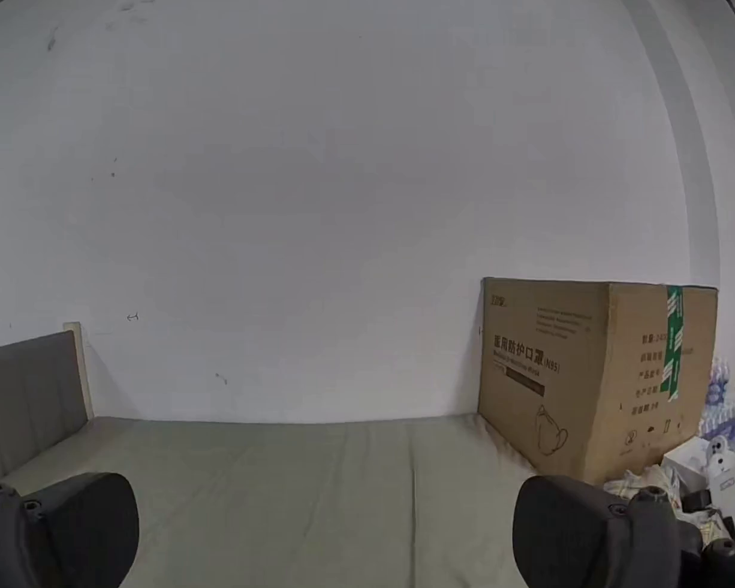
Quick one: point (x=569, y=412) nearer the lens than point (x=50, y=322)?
yes
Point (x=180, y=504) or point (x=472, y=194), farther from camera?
point (x=472, y=194)
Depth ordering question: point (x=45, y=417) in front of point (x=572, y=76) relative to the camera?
yes
